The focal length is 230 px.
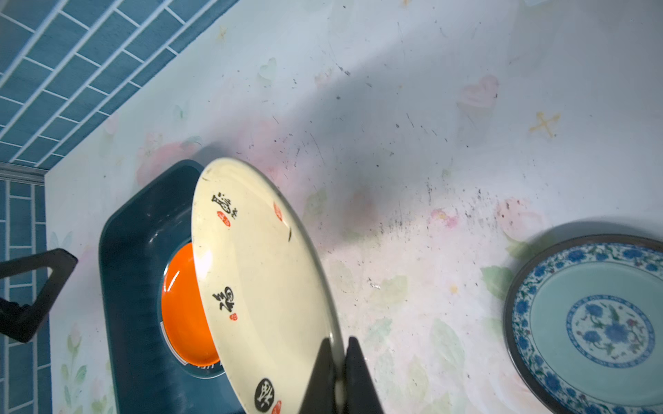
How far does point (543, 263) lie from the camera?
8.22 inches

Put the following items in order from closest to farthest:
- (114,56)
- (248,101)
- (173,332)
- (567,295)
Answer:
1. (567,295)
2. (173,332)
3. (248,101)
4. (114,56)

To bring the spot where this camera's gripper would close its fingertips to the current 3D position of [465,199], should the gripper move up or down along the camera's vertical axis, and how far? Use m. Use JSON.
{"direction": "up", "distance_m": 0.067}

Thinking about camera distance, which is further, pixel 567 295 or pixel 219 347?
pixel 567 295

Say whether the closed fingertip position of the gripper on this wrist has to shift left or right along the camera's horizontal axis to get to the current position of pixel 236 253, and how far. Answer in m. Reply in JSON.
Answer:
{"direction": "left", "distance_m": 0.070}

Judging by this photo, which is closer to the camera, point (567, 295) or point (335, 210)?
point (567, 295)

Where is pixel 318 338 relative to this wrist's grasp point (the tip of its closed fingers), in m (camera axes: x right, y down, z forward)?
(-0.010, 0.016, 0.041)

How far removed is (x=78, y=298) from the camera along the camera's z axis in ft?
1.670

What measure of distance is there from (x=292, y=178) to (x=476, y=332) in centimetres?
27.3

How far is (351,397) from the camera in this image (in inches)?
2.56

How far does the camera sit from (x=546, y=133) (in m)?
0.226

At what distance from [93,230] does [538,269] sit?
77.9cm

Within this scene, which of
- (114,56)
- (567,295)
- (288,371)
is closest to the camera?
(288,371)

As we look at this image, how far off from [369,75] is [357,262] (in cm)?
22.4

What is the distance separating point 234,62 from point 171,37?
179 millimetres

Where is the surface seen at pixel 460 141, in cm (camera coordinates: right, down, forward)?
(13.3, -7.7, 25.3)

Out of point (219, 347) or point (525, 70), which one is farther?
point (525, 70)

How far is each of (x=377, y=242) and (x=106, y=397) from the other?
1.950 feet

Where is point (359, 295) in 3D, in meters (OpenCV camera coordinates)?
(0.027, 0.089, 0.278)

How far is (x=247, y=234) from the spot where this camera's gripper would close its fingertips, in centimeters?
9.1

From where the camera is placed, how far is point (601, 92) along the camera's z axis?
0.213 m

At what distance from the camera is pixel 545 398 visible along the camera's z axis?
20.4 centimetres

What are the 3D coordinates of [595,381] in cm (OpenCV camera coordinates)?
(21.7, 12.9, 19.5)

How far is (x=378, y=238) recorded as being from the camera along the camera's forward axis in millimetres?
276

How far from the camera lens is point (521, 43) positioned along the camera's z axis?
240 mm

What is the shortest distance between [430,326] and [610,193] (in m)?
0.196

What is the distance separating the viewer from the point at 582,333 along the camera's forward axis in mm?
201
